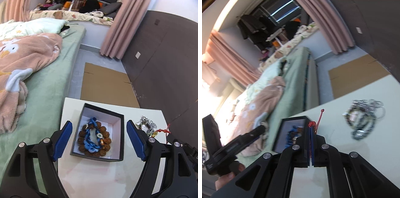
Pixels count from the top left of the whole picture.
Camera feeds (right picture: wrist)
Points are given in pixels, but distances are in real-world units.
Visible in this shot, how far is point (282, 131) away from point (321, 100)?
30.84 inches

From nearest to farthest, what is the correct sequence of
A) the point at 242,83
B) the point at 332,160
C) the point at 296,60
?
the point at 332,160
the point at 296,60
the point at 242,83

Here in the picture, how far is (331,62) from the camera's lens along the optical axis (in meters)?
1.415

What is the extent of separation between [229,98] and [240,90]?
406 millimetres

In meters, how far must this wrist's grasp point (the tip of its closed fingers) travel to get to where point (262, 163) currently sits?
0.083

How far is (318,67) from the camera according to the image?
1577 mm

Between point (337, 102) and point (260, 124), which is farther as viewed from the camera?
point (260, 124)

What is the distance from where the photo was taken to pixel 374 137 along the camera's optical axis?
146mm

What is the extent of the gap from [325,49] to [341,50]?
30.3 centimetres

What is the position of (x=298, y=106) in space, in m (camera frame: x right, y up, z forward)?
(-0.011, -0.045, 0.548)

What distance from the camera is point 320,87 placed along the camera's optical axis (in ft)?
3.853

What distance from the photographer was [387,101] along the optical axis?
165 millimetres

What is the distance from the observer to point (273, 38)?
5.083 ft

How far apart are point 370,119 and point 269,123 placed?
457 mm

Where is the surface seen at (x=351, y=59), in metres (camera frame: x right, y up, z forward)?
(0.710, 0.578, 1.118)

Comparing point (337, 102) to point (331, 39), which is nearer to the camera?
point (337, 102)

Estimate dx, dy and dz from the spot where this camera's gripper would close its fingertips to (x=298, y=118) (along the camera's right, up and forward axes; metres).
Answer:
(-0.021, -0.015, 0.148)

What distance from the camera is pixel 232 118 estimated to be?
120.8 centimetres

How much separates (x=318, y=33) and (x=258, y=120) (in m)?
1.573

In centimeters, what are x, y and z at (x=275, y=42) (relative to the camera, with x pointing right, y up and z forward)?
(-51.4, 110.5, 156.8)

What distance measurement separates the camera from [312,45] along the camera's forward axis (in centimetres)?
145.9

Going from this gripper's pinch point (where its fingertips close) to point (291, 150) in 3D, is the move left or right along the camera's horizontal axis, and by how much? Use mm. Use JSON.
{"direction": "left", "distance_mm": 21}

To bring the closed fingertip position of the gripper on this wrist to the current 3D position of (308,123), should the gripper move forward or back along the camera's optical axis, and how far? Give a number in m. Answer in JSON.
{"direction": "forward", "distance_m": 0.123}

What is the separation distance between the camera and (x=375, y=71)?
2.410ft

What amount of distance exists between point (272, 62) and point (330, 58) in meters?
1.148

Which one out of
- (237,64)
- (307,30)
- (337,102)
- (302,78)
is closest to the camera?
(337,102)

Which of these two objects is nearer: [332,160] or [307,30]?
[332,160]
